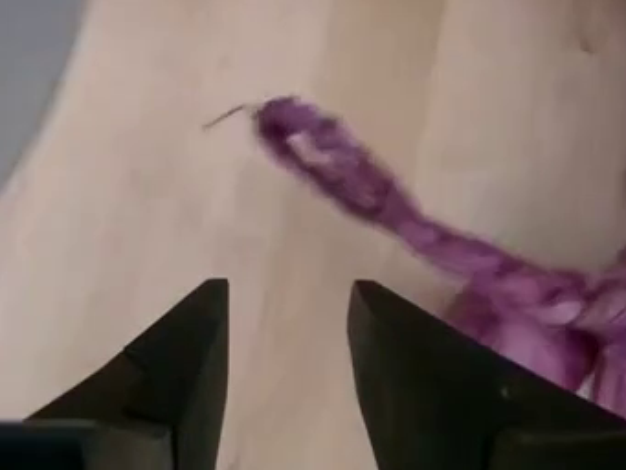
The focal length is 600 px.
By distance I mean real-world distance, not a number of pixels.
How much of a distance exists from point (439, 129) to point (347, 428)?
12.5 cm

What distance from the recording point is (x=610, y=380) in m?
0.19

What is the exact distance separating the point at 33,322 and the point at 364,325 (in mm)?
158

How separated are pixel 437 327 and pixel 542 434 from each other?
2.9 cm

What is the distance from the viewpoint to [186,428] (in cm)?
6.9

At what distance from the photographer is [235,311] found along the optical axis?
0.23 metres

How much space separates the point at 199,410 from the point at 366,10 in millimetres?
219

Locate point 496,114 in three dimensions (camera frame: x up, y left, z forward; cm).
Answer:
(5.1, -7.6, 26.0)

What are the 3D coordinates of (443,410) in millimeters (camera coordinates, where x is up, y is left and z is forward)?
(-20, -14, 70)

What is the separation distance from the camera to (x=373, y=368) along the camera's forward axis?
0.307 ft

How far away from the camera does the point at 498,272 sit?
176mm

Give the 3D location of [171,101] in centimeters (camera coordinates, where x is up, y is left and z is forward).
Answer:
(5.6, 5.9, 24.2)

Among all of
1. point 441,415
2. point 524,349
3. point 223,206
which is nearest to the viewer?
point 441,415

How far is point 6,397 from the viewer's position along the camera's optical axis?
19.9 centimetres

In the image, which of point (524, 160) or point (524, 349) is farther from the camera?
point (524, 160)

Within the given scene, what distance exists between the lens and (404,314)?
0.303 feet

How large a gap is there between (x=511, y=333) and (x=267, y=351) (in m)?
0.09

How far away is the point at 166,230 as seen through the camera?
0.23m

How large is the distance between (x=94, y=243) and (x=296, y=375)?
9.3 centimetres

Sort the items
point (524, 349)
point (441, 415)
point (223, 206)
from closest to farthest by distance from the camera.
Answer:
point (441, 415) → point (524, 349) → point (223, 206)

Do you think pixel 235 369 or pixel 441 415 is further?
pixel 235 369

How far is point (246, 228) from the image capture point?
241 mm
